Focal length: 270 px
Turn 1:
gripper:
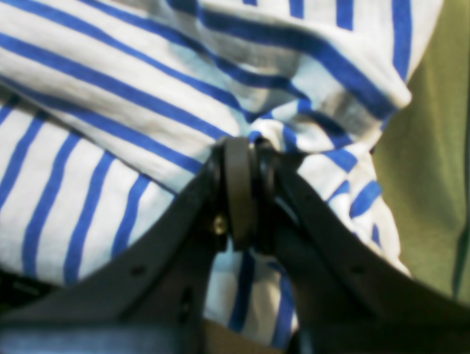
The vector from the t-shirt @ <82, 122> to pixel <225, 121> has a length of 0.067 meters.
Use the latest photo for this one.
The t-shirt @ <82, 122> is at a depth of 0.130 meters.
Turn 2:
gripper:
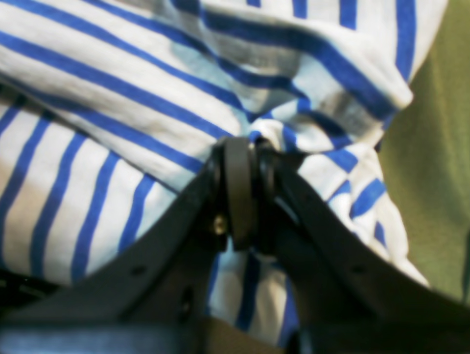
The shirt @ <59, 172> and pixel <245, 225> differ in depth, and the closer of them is pixel <245, 225>.
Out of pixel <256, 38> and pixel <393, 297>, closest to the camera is pixel <393, 297>.
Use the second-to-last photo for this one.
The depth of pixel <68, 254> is 0.126 meters.
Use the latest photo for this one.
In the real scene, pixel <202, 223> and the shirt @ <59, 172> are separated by 0.090 meters, point to point.
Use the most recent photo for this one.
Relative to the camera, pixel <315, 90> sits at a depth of 0.103 meters.
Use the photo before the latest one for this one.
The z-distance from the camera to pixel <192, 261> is 0.075 meters.
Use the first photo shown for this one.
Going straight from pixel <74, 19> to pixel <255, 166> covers 0.111 meters.
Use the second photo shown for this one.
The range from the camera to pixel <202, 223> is 0.081 meters.
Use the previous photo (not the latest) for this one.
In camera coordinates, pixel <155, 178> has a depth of 0.127 meters.
